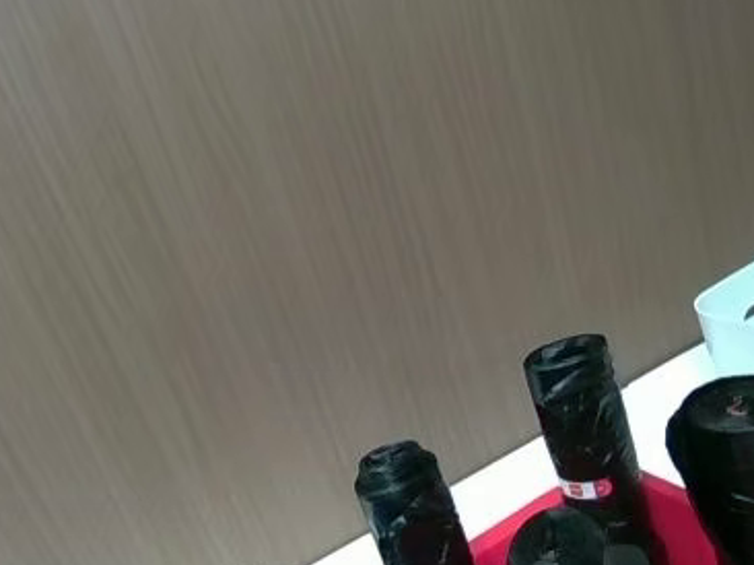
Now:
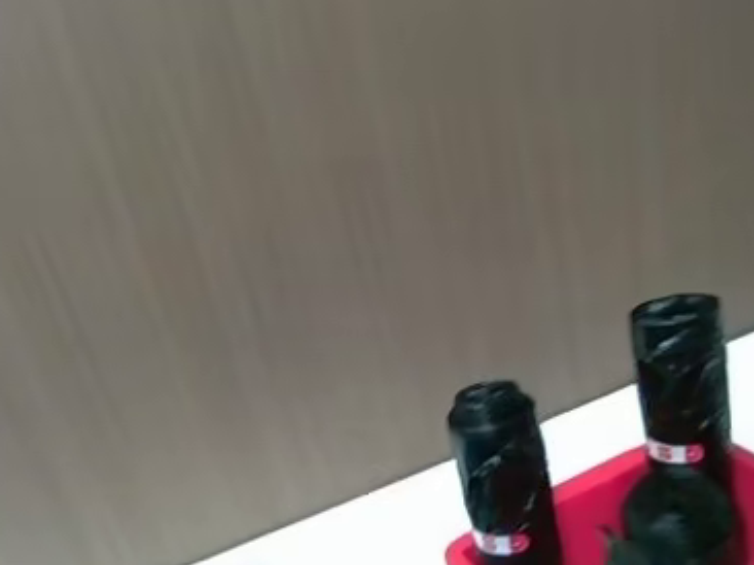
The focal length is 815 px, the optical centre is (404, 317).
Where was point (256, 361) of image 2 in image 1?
[185, 447]
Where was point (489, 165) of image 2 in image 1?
[392, 231]
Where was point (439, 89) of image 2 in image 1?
[334, 165]
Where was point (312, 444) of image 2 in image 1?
[251, 521]
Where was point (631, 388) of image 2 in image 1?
hidden
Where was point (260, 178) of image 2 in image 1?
[168, 269]
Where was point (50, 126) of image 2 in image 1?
out of view
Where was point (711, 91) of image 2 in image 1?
[598, 137]
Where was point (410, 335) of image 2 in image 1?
[336, 402]
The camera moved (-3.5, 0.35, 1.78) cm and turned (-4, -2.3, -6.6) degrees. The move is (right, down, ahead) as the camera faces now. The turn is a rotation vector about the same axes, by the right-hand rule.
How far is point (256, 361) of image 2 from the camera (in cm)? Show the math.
Same point in image 1: (185, 447)
Lens distortion: small
Without the rotation = (185, 447) rotated by (4, 2.3, 6.6) degrees = (211, 365)
Disparity in x = 211 − 256 = -45 px
Pixels from centre = 211 − 404 = -193 px
Depth = (focal length × move right − pixels from centre × move ahead) ÷ disparity = (815 × (-3.5) − (-193) × 1.78) ÷ (-45) = (-2852.5 − (-343.54)) ÷ (-45) = -2508.96 ÷ (-45) = 55.8 cm
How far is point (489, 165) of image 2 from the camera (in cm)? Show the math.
Same point in image 1: (392, 231)
Lens distortion: small
Without the rotation = (392, 231) rotated by (4, 2.3, 6.6) degrees = (438, 174)
Disparity in x = 438 − 489 = -51 px
Pixels from centre = 438 − 404 = 34 px
Depth = (focal length × move right − pixels from centre × move ahead) ÷ disparity = (815 × (-3.5) − 34 × 1.78) ÷ (-51) = (-2852.5 − 60.52) ÷ (-51) = -2913.02 ÷ (-51) = 57.1 cm
